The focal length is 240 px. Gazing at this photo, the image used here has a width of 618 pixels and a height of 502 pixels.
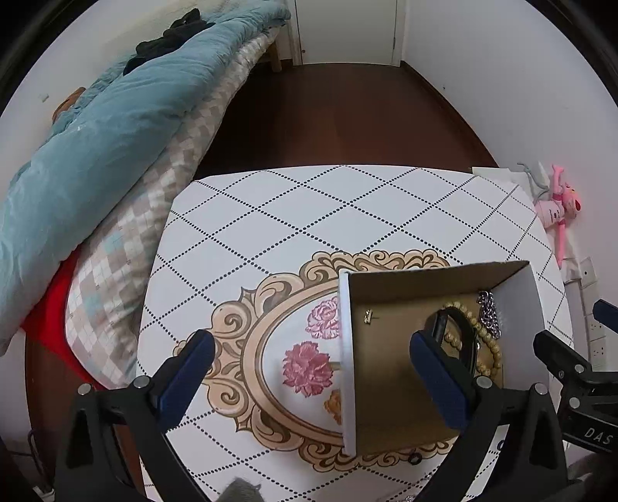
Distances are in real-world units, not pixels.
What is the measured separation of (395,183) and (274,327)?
0.218 metres

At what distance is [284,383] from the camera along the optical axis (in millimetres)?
186

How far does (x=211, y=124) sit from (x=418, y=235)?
1.556 feet

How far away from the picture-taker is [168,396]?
0.197 feet

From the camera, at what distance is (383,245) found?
0.774ft

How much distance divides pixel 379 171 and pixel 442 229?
4.33 inches

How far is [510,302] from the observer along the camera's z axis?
0.553ft

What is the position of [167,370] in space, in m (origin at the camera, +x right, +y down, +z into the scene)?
(-0.054, 0.040, 0.070)

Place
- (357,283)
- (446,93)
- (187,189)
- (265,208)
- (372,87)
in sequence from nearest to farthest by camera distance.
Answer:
(357,283) < (265,208) < (187,189) < (446,93) < (372,87)

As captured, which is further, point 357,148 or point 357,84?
point 357,84

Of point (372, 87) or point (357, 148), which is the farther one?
point (372, 87)

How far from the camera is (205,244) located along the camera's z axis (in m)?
0.251

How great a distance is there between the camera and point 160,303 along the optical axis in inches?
8.78

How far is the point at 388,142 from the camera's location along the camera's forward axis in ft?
3.113

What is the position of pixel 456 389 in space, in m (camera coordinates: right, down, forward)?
(0.051, 0.044, 0.062)

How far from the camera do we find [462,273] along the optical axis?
0.514 feet

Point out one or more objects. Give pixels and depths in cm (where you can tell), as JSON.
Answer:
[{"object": "black watch", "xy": [450, 320]}, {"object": "beige bead bracelet", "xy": [484, 340]}, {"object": "teal quilt", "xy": [96, 135]}, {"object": "open cardboard box", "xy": [349, 366], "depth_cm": 12.6}, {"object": "silver chain", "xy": [488, 313]}, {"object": "small gold ring", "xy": [367, 316]}]

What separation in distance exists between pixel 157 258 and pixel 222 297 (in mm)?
111
